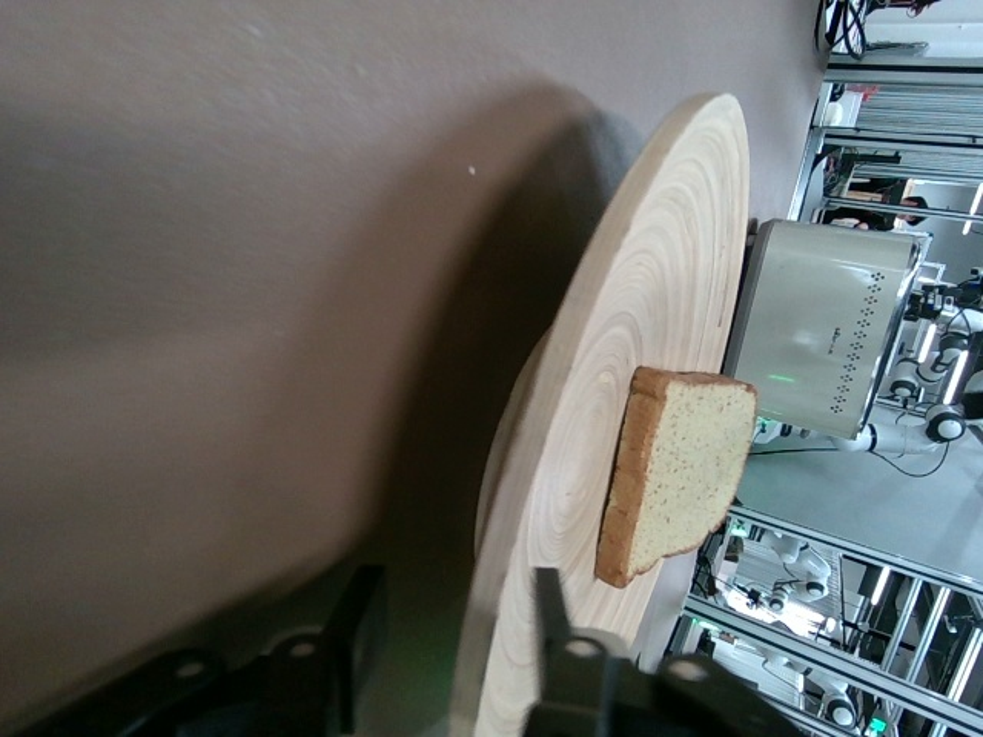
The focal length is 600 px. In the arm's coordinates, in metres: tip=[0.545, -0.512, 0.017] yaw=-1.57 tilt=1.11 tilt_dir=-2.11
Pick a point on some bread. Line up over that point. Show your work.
Bread: pixel (687, 429)
Spot straight below the gripper: (458, 600)
Offset right in the image ≈ 0.168 m
Offset up in the image ≈ -0.046 m (measured in the arm's xy plane; from this camera angle, the point appears above the landing spot)
Image right, in the arm's axes = (cos(yaw), sin(yaw)) = (cos(-1.57), sin(-1.57)) = (0.001, -1.000)
Image up, in the arm's axes = (-sin(yaw), cos(yaw)) = (1.000, 0.001)
Move = offset right × image right + offset up × image up = 0.168 × (0.001, -1.000) + (-0.046) × (1.000, 0.001) = (-0.046, -0.168) m
Goal = tip + move = (0.545, -0.512) + (-0.046, -0.168) = (0.499, -0.680) m
Length of the move = √((-0.046)² + (-0.168)²) = 0.174 m
Lined up before moving (within 0.02 m)? 0.174 ≥ 0.02, so no
